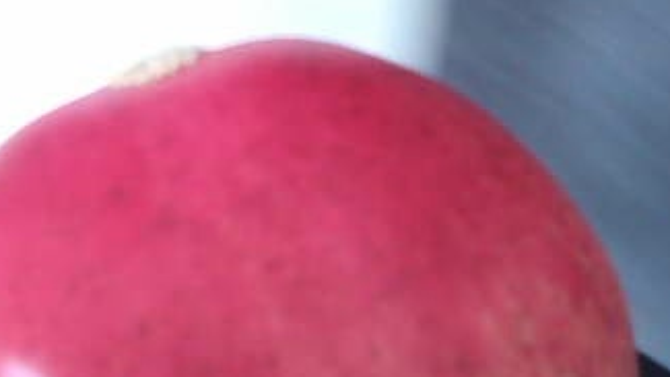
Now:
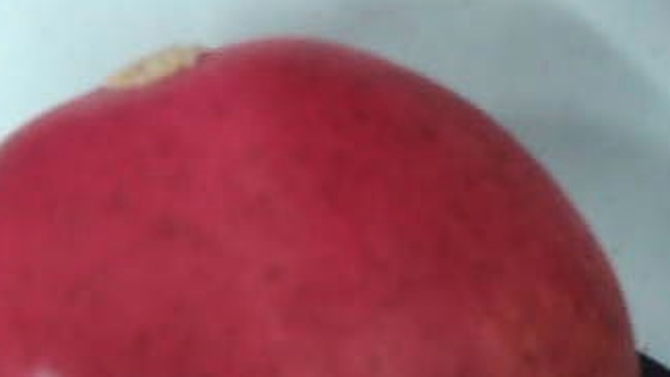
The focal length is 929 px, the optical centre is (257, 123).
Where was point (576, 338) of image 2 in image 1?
on the gripper
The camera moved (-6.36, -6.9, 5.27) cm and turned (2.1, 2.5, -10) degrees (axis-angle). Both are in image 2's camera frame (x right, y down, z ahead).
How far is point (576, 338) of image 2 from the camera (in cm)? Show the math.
In image 1: it moves with the camera, so can't triangulate
Depth ≈ 8.0 cm
